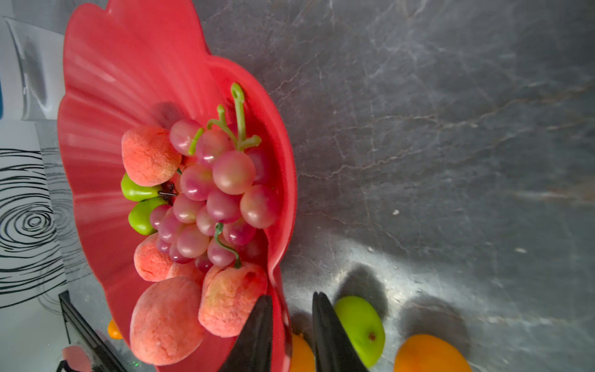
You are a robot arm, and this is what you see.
What's the distance to the surface at (117,15) from the camera position? Answer: 0.121 m
I need to know which is nearer the camera, the surface at (168,345) or the surface at (147,248). Answer: The surface at (168,345)
please estimate depth for the surface at (271,321) Answer: 0.083 m
Depth estimate for the surface at (329,225), please. Answer: 0.124 m
What's the camera's distance to the surface at (209,338)? Answer: 0.151 m
Tell me how far into the scene the surface at (354,106) sits, measured from the camera. Answer: 0.107 m
Estimate, in the real 3D scene, the distance from the surface at (147,248) to the surface at (354,106). Answer: 0.177 m
